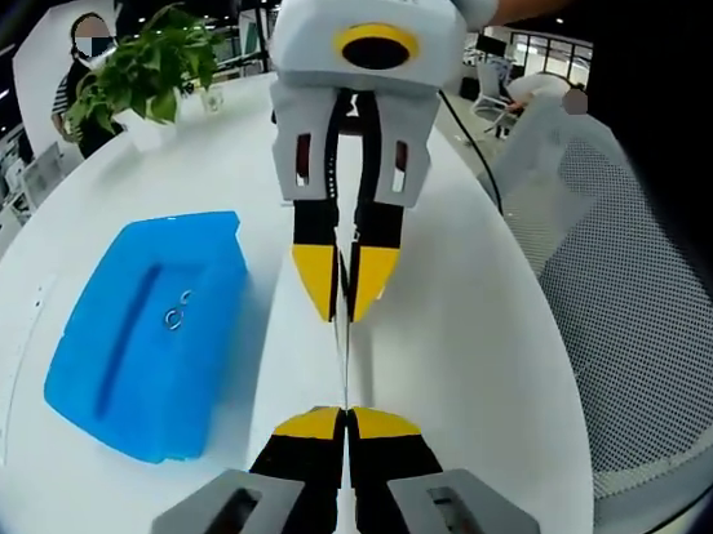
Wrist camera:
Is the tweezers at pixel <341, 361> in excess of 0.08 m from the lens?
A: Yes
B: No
A
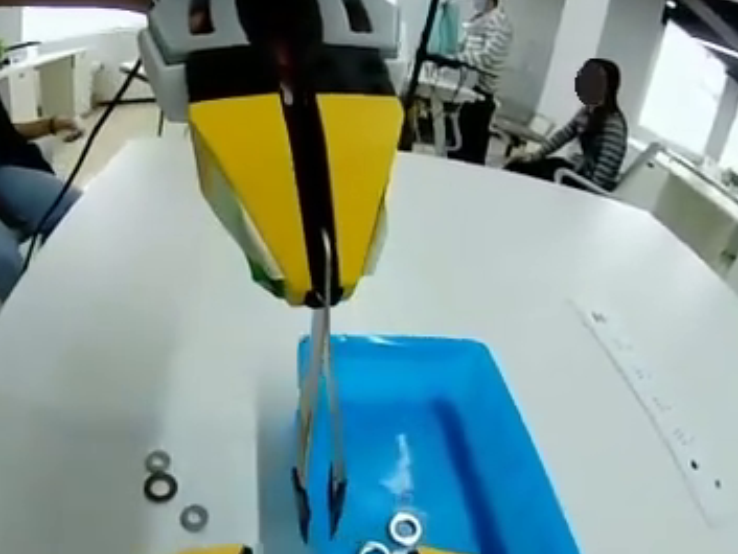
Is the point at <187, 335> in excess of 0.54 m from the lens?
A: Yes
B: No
B
